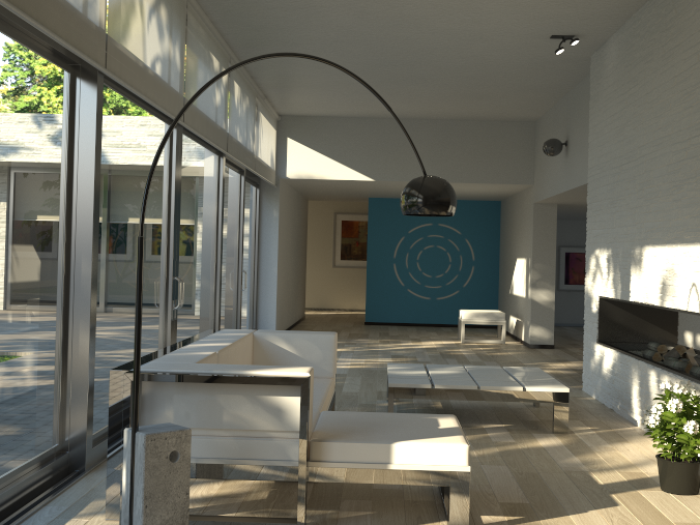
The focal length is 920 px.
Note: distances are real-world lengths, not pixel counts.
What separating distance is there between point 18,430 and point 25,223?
94 cm

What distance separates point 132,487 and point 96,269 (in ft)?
5.53

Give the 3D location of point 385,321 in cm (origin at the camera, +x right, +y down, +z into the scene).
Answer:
(62, 101, 1581)

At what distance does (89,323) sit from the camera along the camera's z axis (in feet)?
15.6

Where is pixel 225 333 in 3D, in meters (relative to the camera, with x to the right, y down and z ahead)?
(-0.78, 0.44, 5.74)

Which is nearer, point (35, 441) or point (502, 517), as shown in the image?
point (502, 517)

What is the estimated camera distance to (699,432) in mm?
4505

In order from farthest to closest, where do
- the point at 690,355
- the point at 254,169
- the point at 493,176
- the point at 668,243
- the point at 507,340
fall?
the point at 507,340
the point at 493,176
the point at 254,169
the point at 690,355
the point at 668,243

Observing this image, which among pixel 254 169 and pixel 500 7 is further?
pixel 254 169

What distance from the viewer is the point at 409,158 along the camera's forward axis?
1236 cm

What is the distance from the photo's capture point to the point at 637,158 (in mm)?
6703

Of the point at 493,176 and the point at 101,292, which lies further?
the point at 493,176

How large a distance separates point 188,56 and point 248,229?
16.5 feet

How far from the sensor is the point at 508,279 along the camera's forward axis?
14514 mm

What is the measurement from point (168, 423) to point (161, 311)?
2.90 m

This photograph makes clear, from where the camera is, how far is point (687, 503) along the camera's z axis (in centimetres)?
444

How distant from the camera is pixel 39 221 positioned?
438 centimetres

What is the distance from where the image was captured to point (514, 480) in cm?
482

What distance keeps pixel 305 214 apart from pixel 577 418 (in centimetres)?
1044

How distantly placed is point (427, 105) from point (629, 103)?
4471 mm

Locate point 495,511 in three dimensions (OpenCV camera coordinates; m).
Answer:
(0.67, 1.14, 4.24)

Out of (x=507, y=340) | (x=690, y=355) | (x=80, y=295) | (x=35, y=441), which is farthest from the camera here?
(x=507, y=340)

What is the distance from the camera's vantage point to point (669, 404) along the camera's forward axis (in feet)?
14.9
